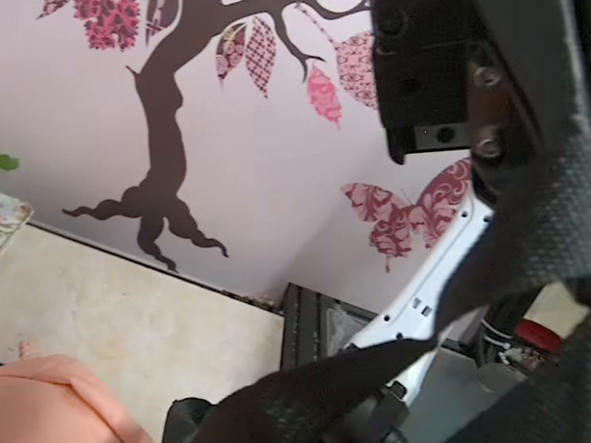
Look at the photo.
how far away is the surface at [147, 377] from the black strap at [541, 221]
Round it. 55 centimetres or so.
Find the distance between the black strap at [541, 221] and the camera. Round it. Somewhere near 10 centimetres.
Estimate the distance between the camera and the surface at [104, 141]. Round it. About 75 centimetres.
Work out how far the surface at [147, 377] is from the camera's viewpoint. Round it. Looks like 58 centimetres.
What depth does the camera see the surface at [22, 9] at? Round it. Around 67 centimetres.
